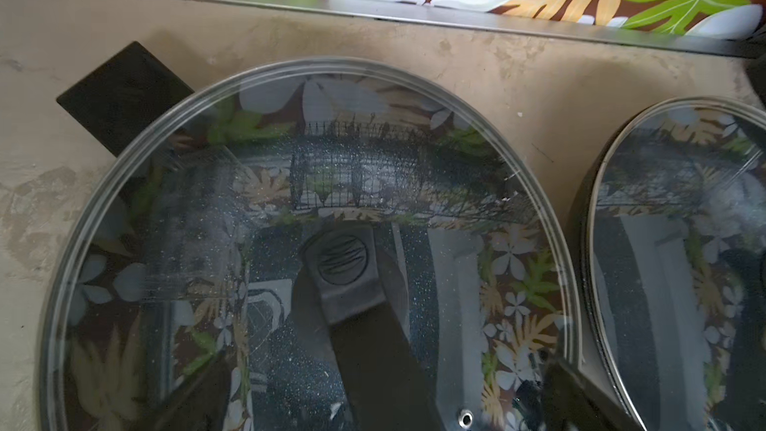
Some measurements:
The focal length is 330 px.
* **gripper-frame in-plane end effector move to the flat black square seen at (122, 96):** 7.8 inches to the left, 1.3 inches up.
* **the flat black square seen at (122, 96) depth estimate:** 9.7 inches.
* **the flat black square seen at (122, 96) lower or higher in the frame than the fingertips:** Higher.
